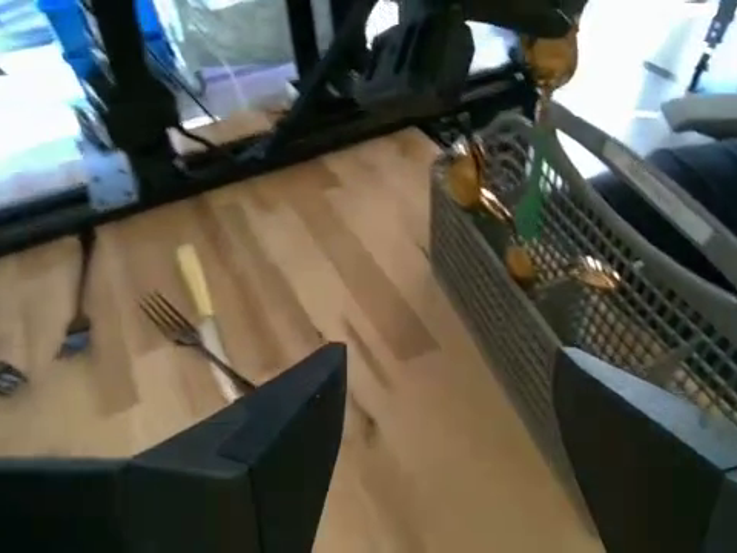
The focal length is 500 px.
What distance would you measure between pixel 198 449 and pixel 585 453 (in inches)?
2.58

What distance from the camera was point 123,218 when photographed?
62.2 centimetres

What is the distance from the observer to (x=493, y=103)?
2.534ft

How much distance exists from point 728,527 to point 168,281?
1.822 ft

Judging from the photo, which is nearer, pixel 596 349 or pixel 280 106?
pixel 596 349

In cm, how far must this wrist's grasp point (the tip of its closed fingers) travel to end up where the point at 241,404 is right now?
5.0

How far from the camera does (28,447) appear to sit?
1.407 ft

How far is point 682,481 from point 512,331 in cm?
34.2

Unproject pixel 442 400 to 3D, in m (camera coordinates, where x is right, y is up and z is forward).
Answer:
(0.066, -0.108, 0.430)

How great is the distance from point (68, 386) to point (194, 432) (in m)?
0.477

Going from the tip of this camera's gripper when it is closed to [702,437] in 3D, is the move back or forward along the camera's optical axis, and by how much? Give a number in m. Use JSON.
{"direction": "back", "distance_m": 0.046}

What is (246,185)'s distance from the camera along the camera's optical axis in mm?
654

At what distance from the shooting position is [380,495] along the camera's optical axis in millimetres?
379

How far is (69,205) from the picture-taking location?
2.064ft

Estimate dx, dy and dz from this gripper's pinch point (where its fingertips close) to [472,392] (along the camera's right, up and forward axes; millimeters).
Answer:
(73, -82, 324)

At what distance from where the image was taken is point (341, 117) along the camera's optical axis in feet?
2.331

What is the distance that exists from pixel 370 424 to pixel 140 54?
0.422 meters

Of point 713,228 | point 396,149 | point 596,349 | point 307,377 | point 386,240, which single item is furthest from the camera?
point 396,149

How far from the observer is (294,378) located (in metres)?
0.083

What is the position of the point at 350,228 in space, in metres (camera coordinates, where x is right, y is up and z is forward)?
(-0.019, 0.056, 0.586)

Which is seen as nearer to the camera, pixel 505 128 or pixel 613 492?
pixel 613 492

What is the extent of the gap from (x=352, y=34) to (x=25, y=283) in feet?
1.528

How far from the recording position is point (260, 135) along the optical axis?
0.684m

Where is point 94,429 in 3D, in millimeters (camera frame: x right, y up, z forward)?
(-232, -130, 437)

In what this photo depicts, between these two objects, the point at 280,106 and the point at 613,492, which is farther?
the point at 280,106

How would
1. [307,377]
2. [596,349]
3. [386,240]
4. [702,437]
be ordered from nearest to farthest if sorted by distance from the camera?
[702,437] < [307,377] < [596,349] < [386,240]

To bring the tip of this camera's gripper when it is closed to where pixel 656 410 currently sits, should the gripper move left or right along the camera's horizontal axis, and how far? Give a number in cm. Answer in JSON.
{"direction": "right", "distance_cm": 2.4}
